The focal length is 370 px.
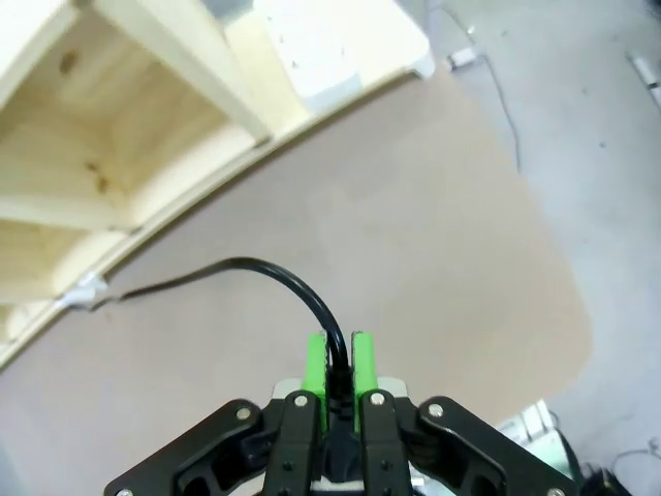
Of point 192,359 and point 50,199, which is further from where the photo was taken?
point 192,359

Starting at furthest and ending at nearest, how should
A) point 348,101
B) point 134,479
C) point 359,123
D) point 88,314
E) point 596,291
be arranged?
point 596,291 → point 88,314 → point 359,123 → point 348,101 → point 134,479

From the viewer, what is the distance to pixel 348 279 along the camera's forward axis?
43.3cm

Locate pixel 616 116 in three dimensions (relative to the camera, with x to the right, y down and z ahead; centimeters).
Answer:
(122.9, -60.3, 119.5)

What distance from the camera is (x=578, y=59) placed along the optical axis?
1231 mm

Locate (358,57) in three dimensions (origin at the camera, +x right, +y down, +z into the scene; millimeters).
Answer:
(32, -229, 389)

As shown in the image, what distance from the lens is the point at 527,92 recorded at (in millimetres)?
1282

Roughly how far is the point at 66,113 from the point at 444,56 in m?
1.429

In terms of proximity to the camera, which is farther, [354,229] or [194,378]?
[194,378]

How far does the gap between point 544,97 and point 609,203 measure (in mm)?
505

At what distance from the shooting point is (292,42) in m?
0.365

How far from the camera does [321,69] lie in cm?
35.5

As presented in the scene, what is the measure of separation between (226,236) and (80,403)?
1.357 ft

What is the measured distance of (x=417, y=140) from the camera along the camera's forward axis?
16.73 inches

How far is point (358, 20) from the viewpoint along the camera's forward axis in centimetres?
39.2

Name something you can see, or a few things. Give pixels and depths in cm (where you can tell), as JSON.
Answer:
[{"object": "clip", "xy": [86, 296], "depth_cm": 49.3}, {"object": "cable", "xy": [271, 271]}]

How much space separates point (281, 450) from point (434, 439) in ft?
0.137

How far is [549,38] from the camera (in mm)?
1259
